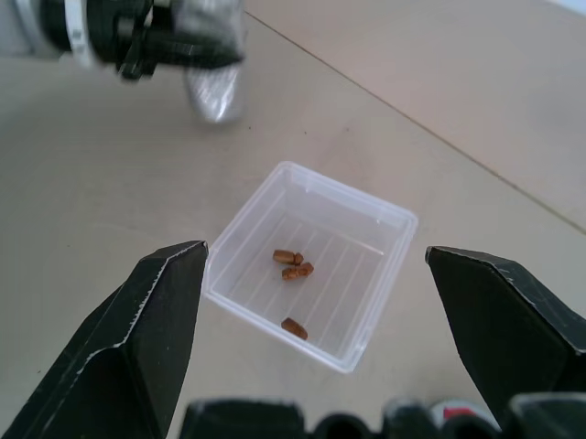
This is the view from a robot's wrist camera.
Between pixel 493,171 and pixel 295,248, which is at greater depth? pixel 493,171
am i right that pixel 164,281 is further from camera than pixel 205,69 no
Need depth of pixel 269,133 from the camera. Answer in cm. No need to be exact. about 35 cm
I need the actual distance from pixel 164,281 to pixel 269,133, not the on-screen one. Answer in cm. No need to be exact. about 29 cm
